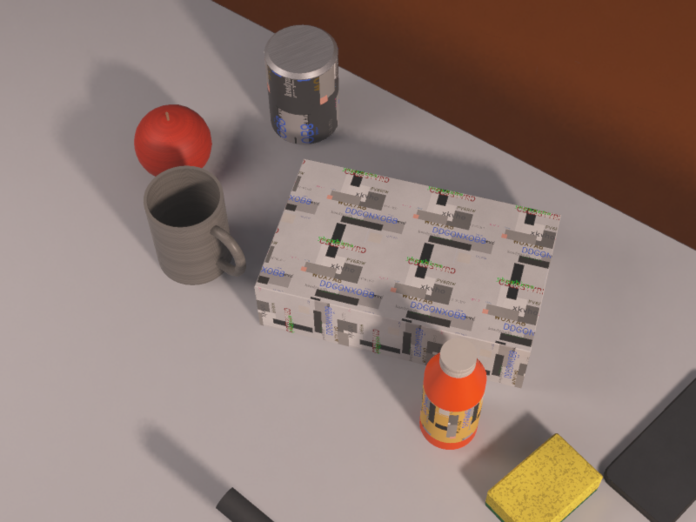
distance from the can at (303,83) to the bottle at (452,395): 36.7 cm
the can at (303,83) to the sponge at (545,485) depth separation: 15.9 cm
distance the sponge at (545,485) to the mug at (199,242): 38.1 cm
